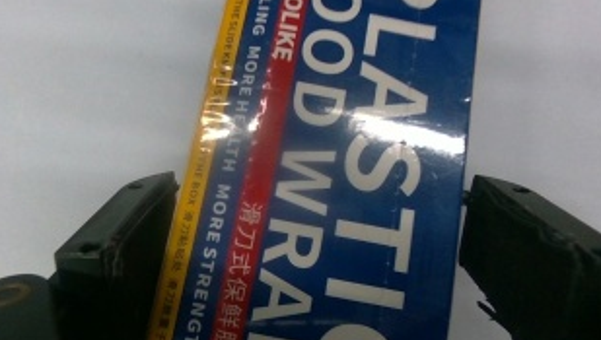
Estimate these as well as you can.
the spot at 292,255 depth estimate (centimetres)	7.6
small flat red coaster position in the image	no small flat red coaster in view
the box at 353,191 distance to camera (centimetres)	7.9
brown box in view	no
